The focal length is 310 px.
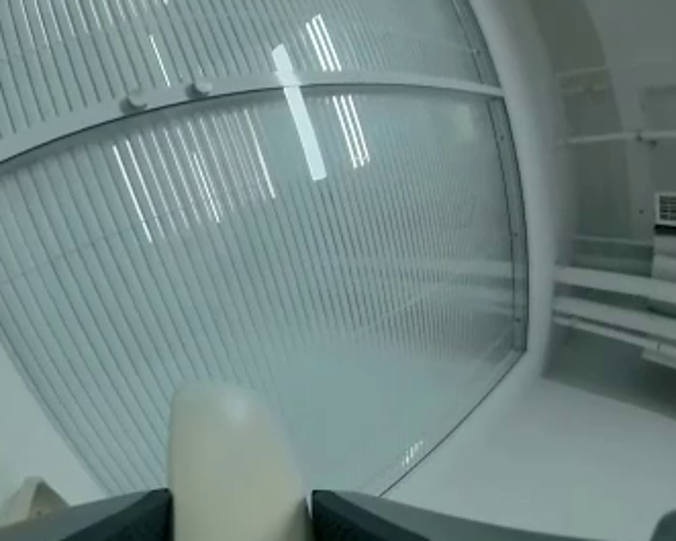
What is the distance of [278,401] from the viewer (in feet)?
1.933

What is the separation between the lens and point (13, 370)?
253 mm

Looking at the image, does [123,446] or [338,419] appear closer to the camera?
[123,446]

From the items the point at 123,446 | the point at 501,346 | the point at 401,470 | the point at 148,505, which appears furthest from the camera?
the point at 501,346

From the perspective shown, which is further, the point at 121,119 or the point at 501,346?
the point at 501,346

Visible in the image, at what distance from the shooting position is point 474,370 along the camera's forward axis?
1.119 meters

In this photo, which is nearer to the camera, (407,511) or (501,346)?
(407,511)

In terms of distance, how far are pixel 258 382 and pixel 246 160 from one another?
0.423m

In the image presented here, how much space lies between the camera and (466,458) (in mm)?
948

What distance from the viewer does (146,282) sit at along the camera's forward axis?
0.429 meters

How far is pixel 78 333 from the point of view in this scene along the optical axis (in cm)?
35.5

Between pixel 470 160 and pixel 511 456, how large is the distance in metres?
1.020

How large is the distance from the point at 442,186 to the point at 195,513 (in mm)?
972

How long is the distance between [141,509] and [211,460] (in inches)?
1.08

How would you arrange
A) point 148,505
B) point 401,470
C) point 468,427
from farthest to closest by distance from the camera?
point 468,427
point 401,470
point 148,505

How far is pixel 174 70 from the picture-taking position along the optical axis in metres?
0.439

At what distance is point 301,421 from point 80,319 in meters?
0.497

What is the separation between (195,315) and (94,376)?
7.90 inches

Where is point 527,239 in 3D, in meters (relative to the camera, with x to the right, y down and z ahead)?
(0.788, -0.148, 1.283)

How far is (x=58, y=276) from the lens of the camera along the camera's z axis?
340 mm

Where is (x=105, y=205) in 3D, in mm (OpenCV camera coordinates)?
(-344, -119, 390)

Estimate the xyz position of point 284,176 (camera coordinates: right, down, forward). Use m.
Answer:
(-0.095, -0.182, 0.591)

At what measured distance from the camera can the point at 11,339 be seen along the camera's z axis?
283 mm
